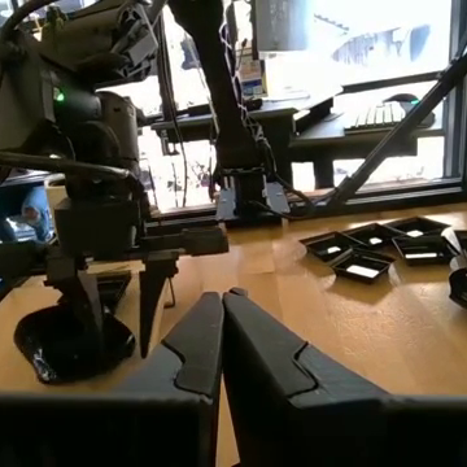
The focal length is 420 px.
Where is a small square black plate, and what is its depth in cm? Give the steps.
Position in the image: (358, 265)
Opposite edges: (338, 259), (385, 272)
Span in pixels = sqrt((385 - 338)**2 + (272 - 259)**2) = 49 px
Real span ~ 5.8 cm
Distance from the camera = focal length * real span / span in pixels = 420 * 5.8 / 49 = 49.7 cm
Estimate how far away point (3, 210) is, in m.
2.585
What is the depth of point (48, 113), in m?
0.273
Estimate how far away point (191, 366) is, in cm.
6.5
